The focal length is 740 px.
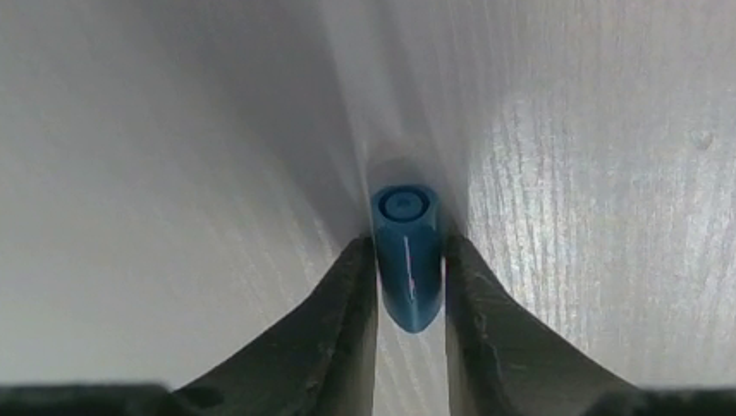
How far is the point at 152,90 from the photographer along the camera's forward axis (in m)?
0.12

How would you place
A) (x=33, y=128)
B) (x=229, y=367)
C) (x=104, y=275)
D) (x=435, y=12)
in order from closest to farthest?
(x=229, y=367), (x=435, y=12), (x=33, y=128), (x=104, y=275)

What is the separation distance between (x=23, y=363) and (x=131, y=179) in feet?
0.25

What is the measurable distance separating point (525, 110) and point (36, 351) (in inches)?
5.25

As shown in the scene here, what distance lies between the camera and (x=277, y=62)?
0.12 meters

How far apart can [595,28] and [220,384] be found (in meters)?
0.08

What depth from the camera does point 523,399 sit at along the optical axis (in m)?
0.07

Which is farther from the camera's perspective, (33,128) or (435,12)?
(33,128)

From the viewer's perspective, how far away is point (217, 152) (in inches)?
5.31

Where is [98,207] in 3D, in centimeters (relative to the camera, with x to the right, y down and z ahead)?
(-5.2, 0.0, 14.7)

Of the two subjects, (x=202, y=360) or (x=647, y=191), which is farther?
(x=202, y=360)

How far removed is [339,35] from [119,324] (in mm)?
96

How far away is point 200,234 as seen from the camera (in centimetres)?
15.1

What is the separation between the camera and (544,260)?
152 millimetres

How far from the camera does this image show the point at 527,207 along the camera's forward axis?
140 millimetres

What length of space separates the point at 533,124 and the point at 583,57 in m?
0.01

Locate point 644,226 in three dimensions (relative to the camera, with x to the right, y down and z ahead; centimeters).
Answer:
(5.5, 0.4, 14.3)

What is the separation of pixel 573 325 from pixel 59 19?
0.12 meters

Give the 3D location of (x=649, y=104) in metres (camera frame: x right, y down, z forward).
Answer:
(0.048, -0.018, 0.121)

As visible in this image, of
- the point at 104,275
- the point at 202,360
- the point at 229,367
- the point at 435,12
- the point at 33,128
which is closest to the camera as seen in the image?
the point at 229,367

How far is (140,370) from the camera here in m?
0.19

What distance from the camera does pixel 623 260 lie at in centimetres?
15.1

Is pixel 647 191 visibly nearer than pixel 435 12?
No
